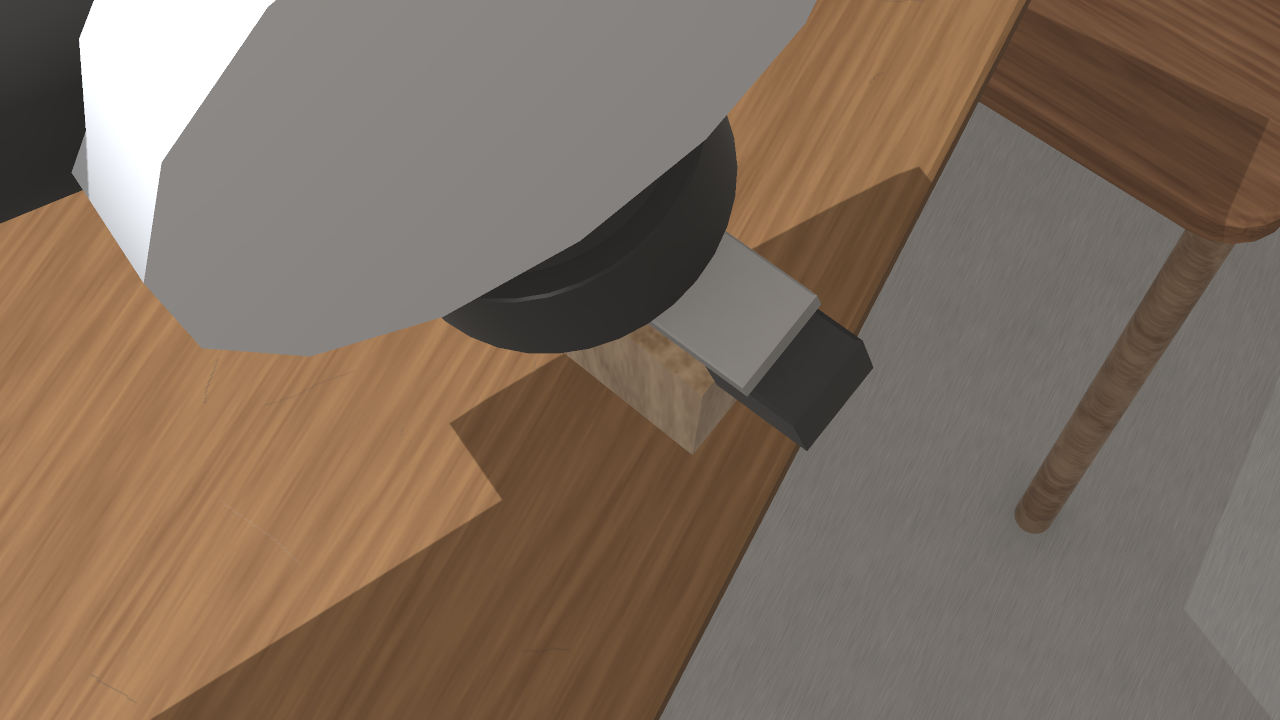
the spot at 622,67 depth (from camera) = 28.5 cm
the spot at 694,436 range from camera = 50.6 cm
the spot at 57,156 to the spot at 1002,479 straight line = 144.4 cm
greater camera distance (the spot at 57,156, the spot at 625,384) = The spot at 625,384
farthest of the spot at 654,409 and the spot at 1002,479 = The spot at 1002,479
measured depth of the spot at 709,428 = 52.9 cm
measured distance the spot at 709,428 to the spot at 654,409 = 1.9 cm
